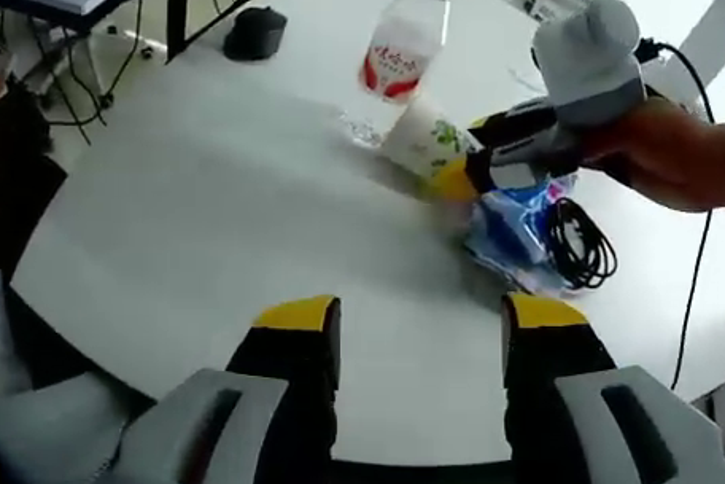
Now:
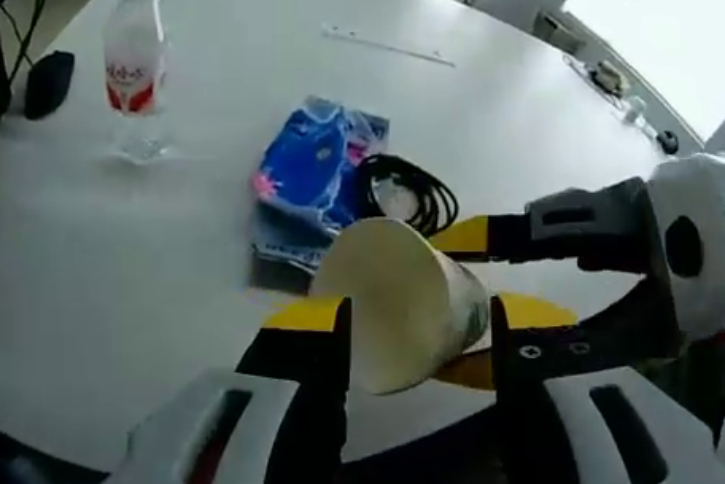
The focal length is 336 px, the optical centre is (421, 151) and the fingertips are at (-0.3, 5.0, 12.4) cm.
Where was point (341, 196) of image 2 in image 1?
[539, 227]
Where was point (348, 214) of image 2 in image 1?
[542, 244]
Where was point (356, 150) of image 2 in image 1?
[554, 190]
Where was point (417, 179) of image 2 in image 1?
[592, 231]
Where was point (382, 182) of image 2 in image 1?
[568, 225]
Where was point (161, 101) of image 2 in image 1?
[413, 96]
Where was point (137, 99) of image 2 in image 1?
[396, 87]
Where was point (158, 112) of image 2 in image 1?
[407, 104]
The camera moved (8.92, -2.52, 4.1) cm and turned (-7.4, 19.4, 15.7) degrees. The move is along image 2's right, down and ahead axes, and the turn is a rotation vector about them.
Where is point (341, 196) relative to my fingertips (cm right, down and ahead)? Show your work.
Match in image 1: (539, 227)
Lens distortion: too large to triangulate
Depth ≈ 28.5 cm
Right of the camera ≈ -7.0 cm
Down from the camera ≈ 3.9 cm
Offset = (right, down, depth) - fingertips = (-7.0, 3.9, 28.5) - (-0.3, 5.0, 12.4) = (-6.7, -1.1, 16.1) cm
Would closing now pinch that exact spot? no
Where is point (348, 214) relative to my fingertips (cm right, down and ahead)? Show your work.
Match in image 1: (542, 244)
Lens distortion: too large to triangulate
Depth ≈ 27.9 cm
Right of the camera ≈ -6.2 cm
Down from the camera ≈ 5.3 cm
Offset = (right, down, depth) - fingertips = (-6.2, 5.3, 27.9) - (-0.3, 5.0, 12.4) = (-5.9, 0.3, 15.5) cm
Would closing now pinch that exact spot? no
